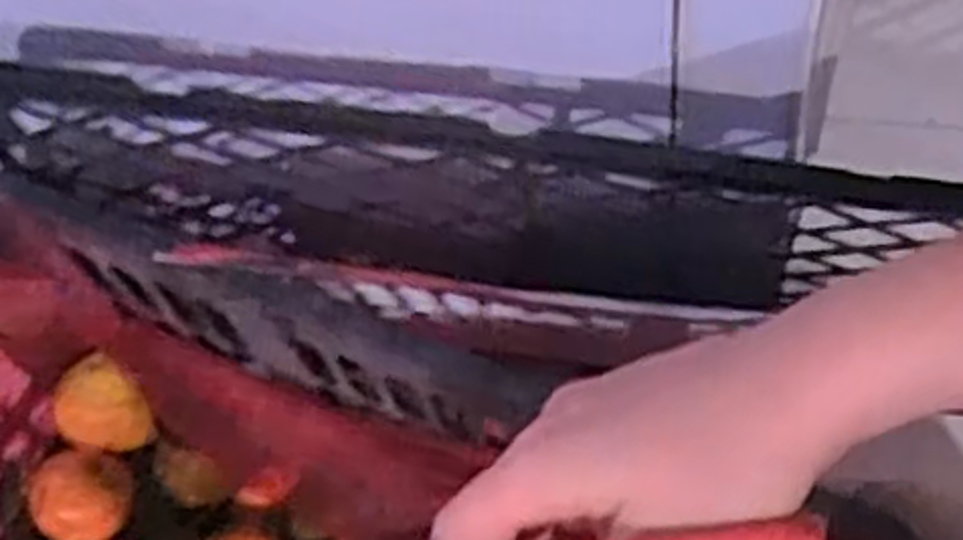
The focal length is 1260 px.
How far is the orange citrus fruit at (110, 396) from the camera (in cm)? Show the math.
Opposite edges: (51, 411), (153, 412)
Real size ≈ 5.5 cm
Size in the image = √((153 − 51)² + (412 − 411)²) = 102 px
Distance from the camera = focal length × real size ÷ size in the image = 1260 × 5.5 ÷ 102 = 67.9 cm
